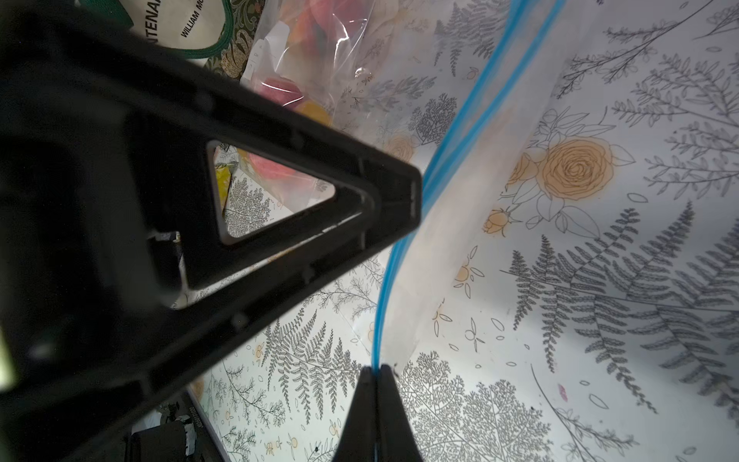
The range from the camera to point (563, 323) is 16 cm.
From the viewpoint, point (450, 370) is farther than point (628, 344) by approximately 5 cm.
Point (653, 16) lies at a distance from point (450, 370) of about 25 cm.
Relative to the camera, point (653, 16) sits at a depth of 16 cm.
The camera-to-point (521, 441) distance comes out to 16 cm.
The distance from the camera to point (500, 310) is 18 cm.
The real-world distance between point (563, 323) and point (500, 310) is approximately 3 cm.
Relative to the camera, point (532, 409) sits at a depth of 16 cm.
